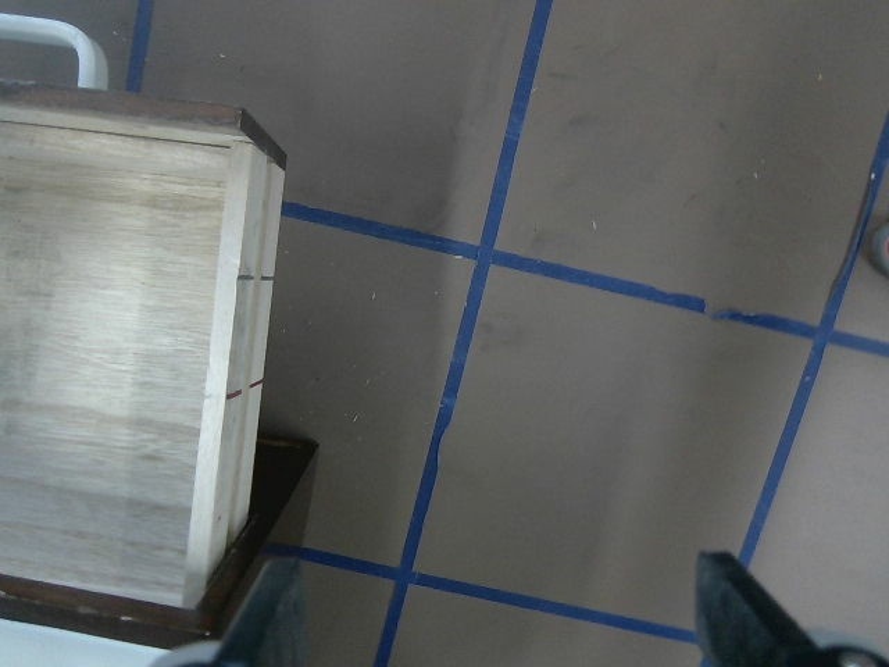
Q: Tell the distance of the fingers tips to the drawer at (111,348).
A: 24.5 centimetres
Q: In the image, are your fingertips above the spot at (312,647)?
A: yes
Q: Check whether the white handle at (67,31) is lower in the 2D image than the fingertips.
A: no
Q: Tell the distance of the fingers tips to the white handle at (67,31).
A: 28.3 centimetres
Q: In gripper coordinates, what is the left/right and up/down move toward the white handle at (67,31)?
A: 17.7 centimetres left and 17.6 centimetres up
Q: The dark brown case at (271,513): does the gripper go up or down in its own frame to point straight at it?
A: down
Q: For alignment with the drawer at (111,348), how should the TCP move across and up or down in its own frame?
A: 18.0 centimetres left and 3.5 centimetres up
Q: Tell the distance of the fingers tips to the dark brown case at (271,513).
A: 21.8 centimetres
